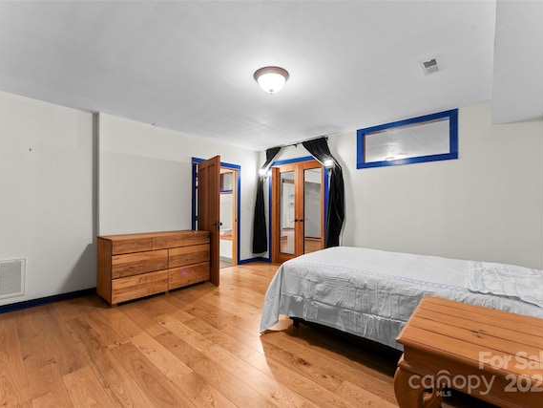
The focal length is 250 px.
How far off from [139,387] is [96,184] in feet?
9.53

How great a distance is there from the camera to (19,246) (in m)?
2.99

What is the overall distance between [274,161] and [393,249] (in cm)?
294

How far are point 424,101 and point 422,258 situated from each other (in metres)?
1.90

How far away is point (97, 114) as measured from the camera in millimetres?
3558

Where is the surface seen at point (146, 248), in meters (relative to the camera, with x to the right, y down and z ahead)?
(-1.68, 0.60, 3.35)

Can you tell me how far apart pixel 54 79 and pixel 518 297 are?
14.4 ft

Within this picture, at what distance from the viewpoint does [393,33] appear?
73.8 inches

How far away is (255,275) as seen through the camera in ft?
14.6

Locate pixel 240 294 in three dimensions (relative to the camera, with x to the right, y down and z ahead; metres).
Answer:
(-0.43, 1.27, 3.48)

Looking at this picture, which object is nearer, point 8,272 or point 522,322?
point 522,322

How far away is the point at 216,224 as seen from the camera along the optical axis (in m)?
3.96

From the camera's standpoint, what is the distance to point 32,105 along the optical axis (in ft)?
10.1

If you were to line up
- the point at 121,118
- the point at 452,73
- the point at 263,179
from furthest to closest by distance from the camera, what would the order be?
the point at 263,179 → the point at 121,118 → the point at 452,73

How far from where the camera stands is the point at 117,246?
3.06 metres

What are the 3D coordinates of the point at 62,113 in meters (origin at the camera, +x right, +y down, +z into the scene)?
(-2.78, -1.20, 3.31)

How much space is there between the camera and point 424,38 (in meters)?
1.93

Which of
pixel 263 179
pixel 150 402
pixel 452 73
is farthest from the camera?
pixel 263 179

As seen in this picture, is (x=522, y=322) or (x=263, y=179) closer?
(x=522, y=322)

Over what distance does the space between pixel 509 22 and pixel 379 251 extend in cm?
240

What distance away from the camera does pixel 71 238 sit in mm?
3364

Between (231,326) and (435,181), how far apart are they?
10.5 ft

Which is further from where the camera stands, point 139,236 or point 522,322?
point 139,236
